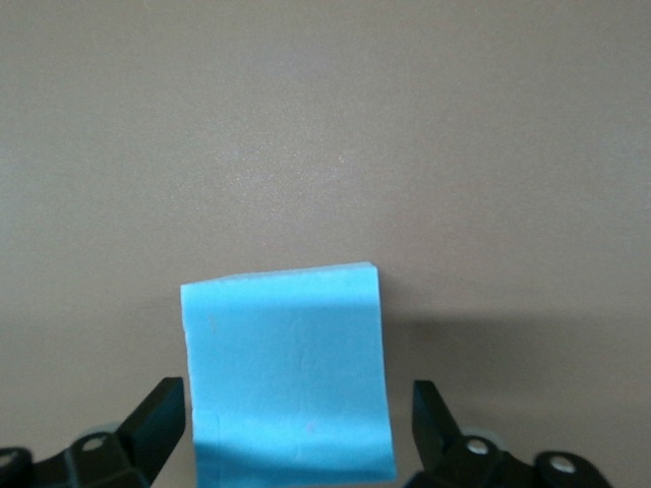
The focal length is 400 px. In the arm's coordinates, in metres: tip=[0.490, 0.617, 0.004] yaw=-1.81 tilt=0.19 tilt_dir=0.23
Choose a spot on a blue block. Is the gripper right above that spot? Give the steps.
Blue block: pixel (290, 377)
Going straight down, the gripper lands at: (302, 388)
Offset right in the image ≈ 0.005 m, ignoring height (the point only appears left of the landing spot because of the viewpoint)
Offset up in the image ≈ 0.019 m
Image right, in the arm's axes = (cos(yaw), sin(yaw)) = (cos(-1.81), sin(-1.81)) = (-0.237, -0.972)
Image up, in the arm's axes = (-sin(yaw), cos(yaw)) = (0.972, -0.237)
Move = offset right · image right + offset up · image up = 0.005 · (-0.237, -0.972) + 0.019 · (0.972, -0.237) = (0.017, -0.009) m
New position = tip + move = (0.490, 0.617) + (0.017, -0.009) = (0.507, 0.608) m
Length of the move = √(0.017² + (-0.009)²) = 0.019 m
Lined up (within 0.02 m)? 0.019 < 0.02, so yes
